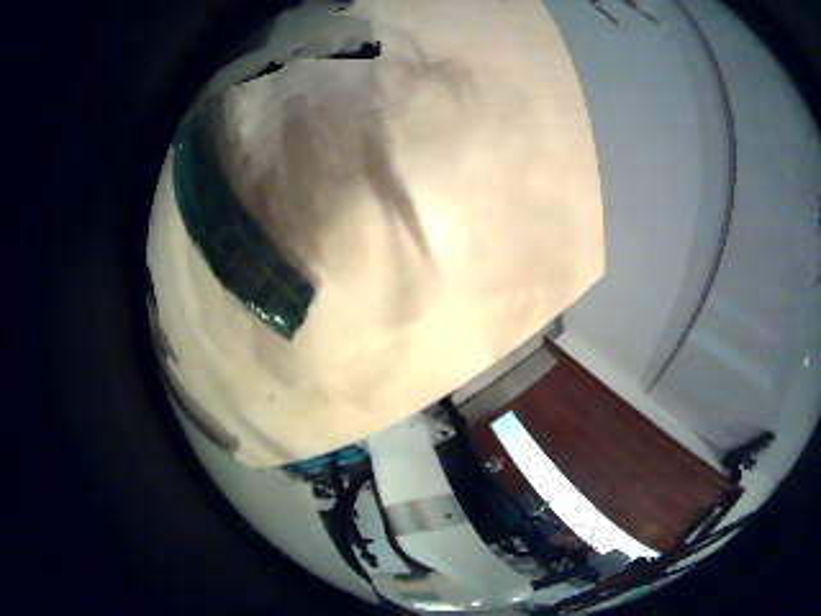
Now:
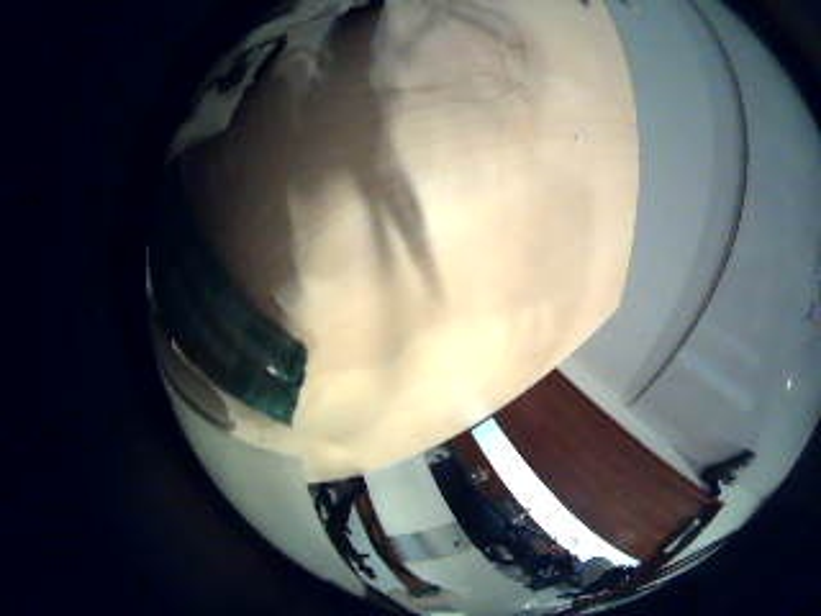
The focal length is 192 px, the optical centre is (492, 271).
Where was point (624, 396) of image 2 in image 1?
[642, 382]
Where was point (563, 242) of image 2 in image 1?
[510, 199]
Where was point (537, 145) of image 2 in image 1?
[469, 126]
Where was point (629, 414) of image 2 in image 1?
[649, 401]
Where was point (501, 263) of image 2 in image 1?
[453, 214]
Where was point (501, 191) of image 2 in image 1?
[444, 161]
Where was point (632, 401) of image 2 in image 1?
[650, 387]
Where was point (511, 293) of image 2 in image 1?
[468, 241]
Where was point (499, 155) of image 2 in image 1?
[438, 137]
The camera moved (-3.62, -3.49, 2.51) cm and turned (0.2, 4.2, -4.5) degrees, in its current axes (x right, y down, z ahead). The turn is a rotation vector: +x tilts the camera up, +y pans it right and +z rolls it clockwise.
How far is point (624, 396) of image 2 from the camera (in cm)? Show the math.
Match in image 1: (642, 382)
Lens distortion: too large to triangulate
Depth by eye ≈ 91.2 cm
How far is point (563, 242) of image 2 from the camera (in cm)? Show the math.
Match in image 1: (510, 199)
Lens distortion: small
Corrected for the turn = (510, 199) rotated by (-0.2, -4.2, 4.5) degrees = (501, 201)
Shift in x = 501 - 563 = -62 px
Pixels from centre = 501 - 492 = 9 px
Depth = (focal length · move right - pixels from centre · move ahead) / shift = (192 · (-3.62) - 9 · 2.51) / (-62) = (-695.04 - 22.59) / (-62) = -717.63 / (-62) = 11.6 cm
